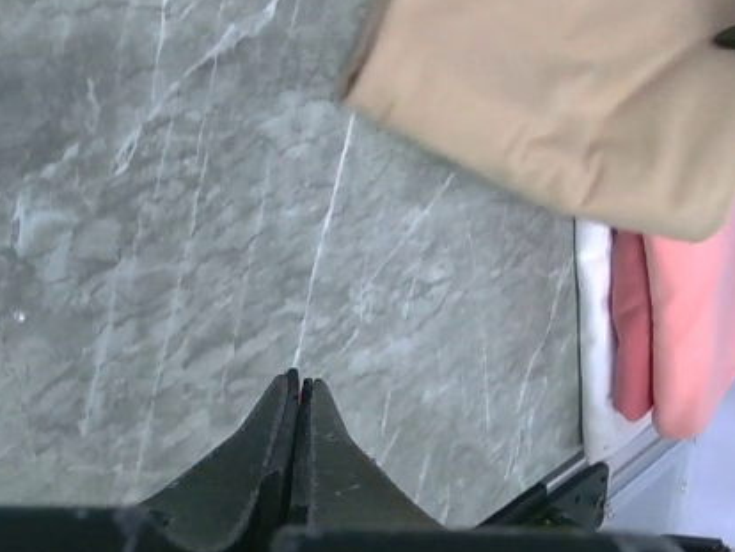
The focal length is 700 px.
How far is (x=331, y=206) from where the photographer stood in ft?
1.15

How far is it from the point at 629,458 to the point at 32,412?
0.56m

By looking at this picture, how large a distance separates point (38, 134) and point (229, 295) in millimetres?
109

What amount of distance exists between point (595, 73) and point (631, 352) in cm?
21.7

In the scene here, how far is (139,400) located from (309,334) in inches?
3.76

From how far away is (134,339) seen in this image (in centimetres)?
29.3

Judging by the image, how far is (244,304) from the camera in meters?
0.33

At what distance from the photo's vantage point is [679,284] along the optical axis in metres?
0.47

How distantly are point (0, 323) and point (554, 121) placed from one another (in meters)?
0.29

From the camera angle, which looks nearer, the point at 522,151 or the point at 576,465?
the point at 522,151

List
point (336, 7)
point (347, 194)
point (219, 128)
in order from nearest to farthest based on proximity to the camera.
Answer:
point (219, 128) < point (336, 7) < point (347, 194)

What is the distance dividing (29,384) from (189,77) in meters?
0.14

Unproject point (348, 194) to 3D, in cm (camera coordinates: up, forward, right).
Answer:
(4.1, 35.7, -1.0)

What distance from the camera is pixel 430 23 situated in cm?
35.2

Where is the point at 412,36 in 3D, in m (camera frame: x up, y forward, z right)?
(0.117, 0.348, 0.022)

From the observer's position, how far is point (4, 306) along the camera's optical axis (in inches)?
9.97

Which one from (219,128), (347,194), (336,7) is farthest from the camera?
(347,194)

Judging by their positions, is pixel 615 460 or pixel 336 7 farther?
pixel 615 460

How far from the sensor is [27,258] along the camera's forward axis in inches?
10.05

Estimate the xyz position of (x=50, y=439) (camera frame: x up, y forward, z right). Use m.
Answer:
(-0.067, 0.276, -0.131)

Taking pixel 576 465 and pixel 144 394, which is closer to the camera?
pixel 144 394

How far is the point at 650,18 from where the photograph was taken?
1.285 feet

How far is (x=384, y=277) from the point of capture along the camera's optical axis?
1.271 ft
